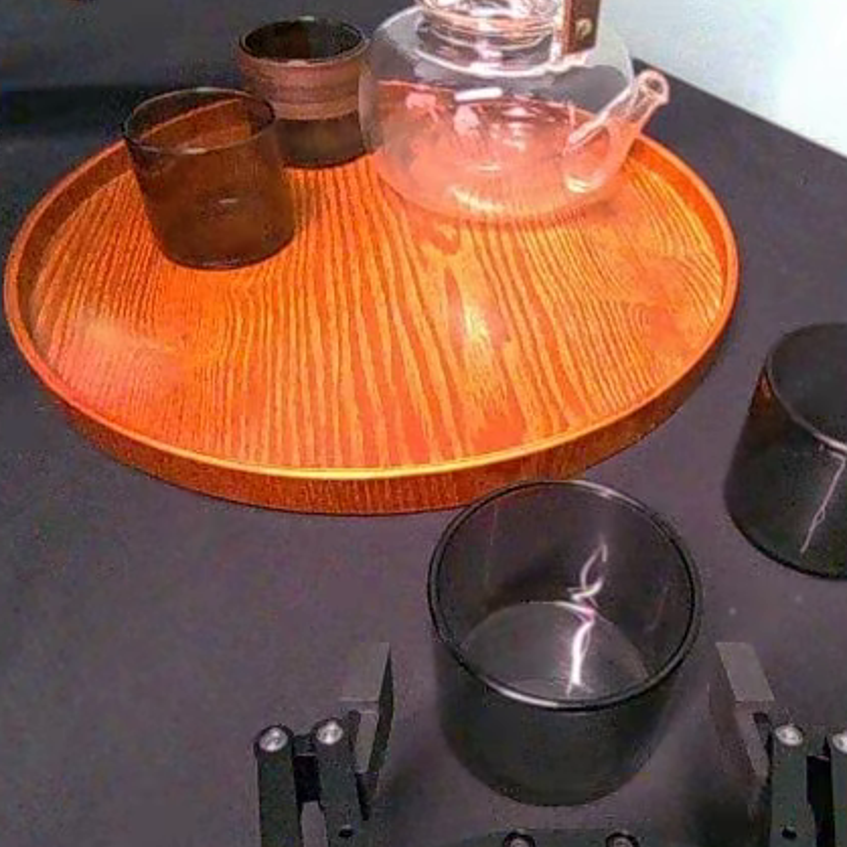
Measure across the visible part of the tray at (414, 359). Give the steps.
True size ≈ 28.2 cm
Edge pixels: (11, 330), (724, 324)
Size in pixels = √((724 − 11)² + (330 − 324)²) = 713 px
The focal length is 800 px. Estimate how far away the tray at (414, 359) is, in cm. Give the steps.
Depth = focal length × true size / size in pixels = 800 × 28.2 / 713 = 31.6 cm
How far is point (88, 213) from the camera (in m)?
0.398
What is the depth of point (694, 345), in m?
0.339
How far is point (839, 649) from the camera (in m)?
0.243
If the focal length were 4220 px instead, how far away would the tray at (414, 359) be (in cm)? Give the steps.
Depth = focal length × true size / size in pixels = 4220 × 28.2 / 713 = 166.9 cm
